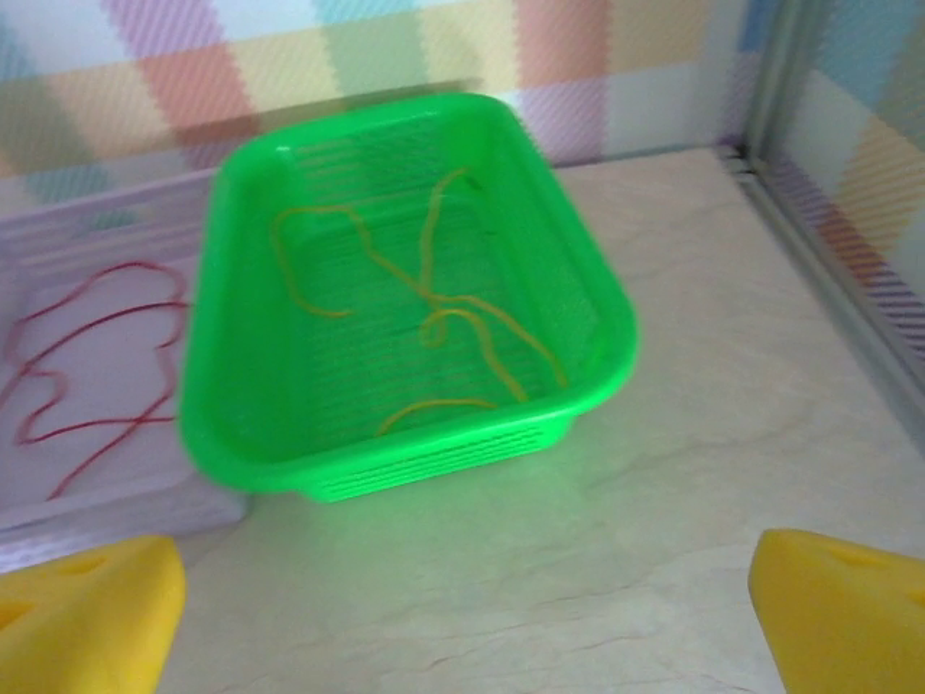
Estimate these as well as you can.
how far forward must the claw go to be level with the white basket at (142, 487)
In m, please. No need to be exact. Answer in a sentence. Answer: To be level with the white basket at (142, 487), the gripper must still advance 0.17 m.
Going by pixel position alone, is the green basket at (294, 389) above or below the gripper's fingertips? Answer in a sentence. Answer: In the picture, the green basket at (294, 389) is above the gripper's fingertips.
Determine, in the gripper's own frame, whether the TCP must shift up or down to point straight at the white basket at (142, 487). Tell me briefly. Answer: Move down.
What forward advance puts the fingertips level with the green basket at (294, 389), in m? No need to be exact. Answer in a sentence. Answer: The approach-axis offset between the TCP and the green basket at (294, 389) is 0.30 m.
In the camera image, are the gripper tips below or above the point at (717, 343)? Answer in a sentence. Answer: In the camera image, the gripper tips are below the point at (717, 343).
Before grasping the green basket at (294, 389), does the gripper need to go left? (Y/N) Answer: Y.
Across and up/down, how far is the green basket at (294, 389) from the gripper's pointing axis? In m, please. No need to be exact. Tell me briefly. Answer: Move 0.13 m left and 0.14 m down.
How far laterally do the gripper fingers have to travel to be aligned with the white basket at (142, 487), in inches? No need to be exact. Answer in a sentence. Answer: With respect to the gripper tips, the lateral displacement of the white basket at (142, 487) is 7 in left.
